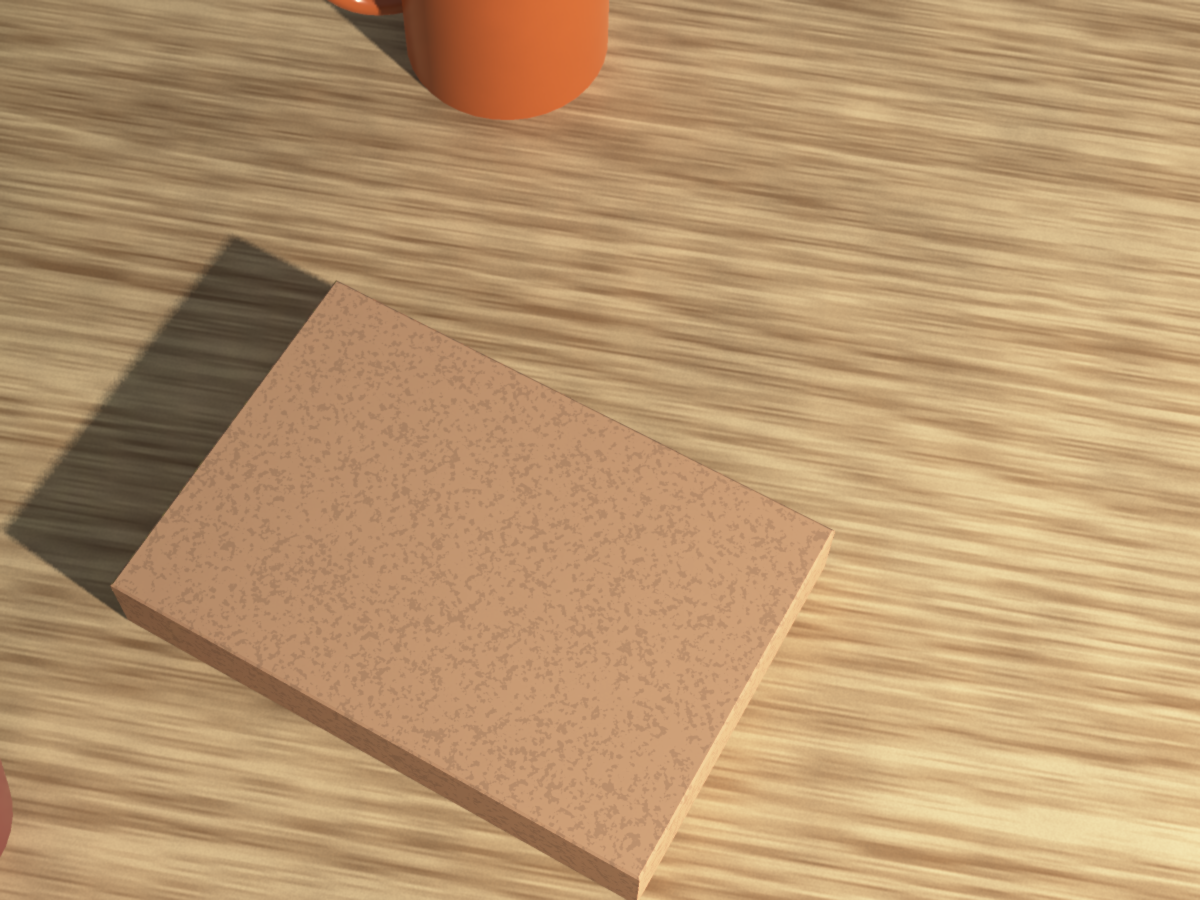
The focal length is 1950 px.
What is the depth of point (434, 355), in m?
0.665
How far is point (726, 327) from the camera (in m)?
0.707
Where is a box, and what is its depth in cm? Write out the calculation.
Position in the image: (479, 584)
Endpoints: (223, 432), (739, 719)
Size in pixels = sqrt((739 - 223)**2 + (719 - 432)**2) = 590 px
Real size ~ 19.6 cm
Distance = focal length * real size / size in pixels = 1950 * 19.6 / 590 = 64.8 cm
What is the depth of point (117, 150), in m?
0.738
